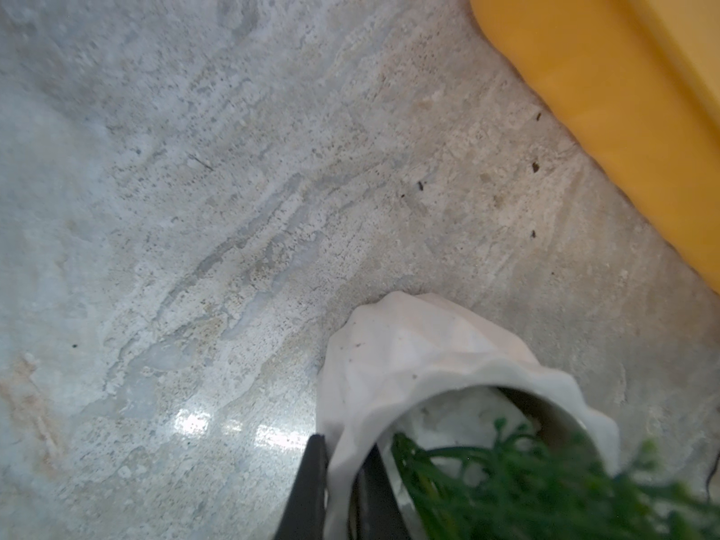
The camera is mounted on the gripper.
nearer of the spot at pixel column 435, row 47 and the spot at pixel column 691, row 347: spot at pixel column 435, row 47
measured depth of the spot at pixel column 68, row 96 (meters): 0.12
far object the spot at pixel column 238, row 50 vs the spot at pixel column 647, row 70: spot at pixel column 238, row 50
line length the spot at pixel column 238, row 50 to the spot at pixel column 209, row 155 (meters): 0.04
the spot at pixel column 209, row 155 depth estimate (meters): 0.13
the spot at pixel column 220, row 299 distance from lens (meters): 0.14
